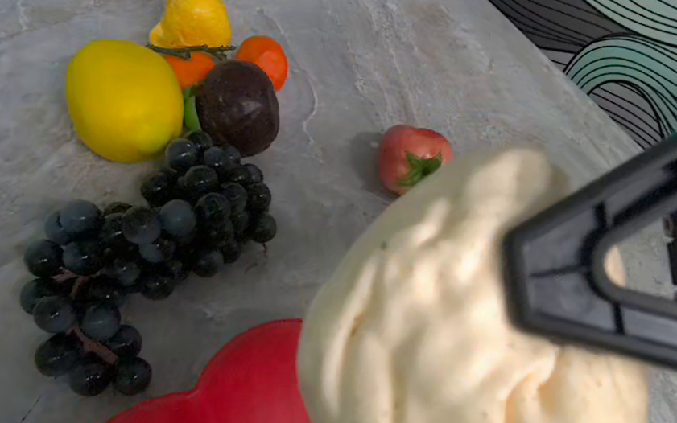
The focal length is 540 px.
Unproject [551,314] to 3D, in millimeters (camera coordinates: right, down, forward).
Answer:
(30, 14, 72)

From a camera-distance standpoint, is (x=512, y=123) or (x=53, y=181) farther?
(x=512, y=123)

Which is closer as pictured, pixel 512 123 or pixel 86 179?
pixel 86 179

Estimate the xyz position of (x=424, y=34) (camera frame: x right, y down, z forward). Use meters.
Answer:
(0.097, -0.179, 0.589)

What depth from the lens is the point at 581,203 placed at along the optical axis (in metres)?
0.07

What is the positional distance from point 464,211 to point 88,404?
0.896 feet

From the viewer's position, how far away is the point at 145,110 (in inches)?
14.71

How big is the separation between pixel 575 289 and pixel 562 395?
0.01 meters

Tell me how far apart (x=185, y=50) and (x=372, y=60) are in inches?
7.05

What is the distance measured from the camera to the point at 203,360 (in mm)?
319

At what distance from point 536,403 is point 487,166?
0.115 ft

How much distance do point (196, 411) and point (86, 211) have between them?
118mm

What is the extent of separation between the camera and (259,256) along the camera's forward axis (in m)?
0.37

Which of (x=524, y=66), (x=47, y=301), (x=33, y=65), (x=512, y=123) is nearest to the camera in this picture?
(x=47, y=301)

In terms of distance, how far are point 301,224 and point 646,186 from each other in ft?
1.08

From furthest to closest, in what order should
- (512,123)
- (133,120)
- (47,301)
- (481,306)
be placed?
(512,123) → (133,120) → (47,301) → (481,306)

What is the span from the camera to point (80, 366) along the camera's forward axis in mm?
292

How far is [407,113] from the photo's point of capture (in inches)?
19.65

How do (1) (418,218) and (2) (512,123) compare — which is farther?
(2) (512,123)

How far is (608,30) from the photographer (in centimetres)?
63.9

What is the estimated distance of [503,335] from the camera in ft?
0.25

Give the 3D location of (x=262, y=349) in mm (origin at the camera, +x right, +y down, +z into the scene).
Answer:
(-35, 65, 278)

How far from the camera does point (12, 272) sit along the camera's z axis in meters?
0.33
